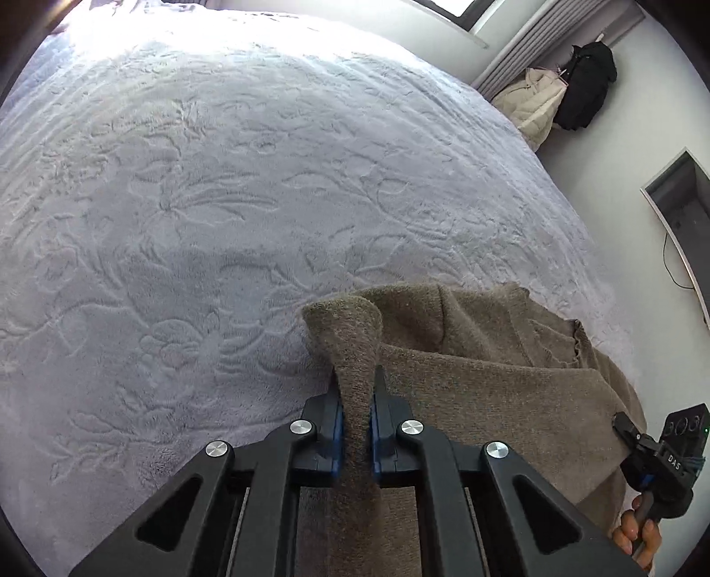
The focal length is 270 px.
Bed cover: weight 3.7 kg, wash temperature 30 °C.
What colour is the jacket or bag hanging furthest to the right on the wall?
It is black.
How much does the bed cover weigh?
3.7 kg
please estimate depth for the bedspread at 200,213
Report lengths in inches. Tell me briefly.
In camera coordinates, the bedspread at 200,213 has a depth of 5.1 in.
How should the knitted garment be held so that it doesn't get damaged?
Grip it gently, without stretching it.
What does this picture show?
A gripper holds part of a brown garment over a bed with a patterned cover, while a second gripper held by a hand grips it on the right.
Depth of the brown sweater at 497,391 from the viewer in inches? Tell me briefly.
The camera is separated from the brown sweater at 497,391 by 5.8 in.
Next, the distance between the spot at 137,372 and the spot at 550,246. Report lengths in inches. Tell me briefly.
Straight-line distance, the spot at 137,372 to the spot at 550,246: 16.4 in.
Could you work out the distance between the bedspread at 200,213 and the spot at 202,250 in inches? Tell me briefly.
The spot at 202,250 lies at a distance from the bedspread at 200,213 of about 1.0 in.
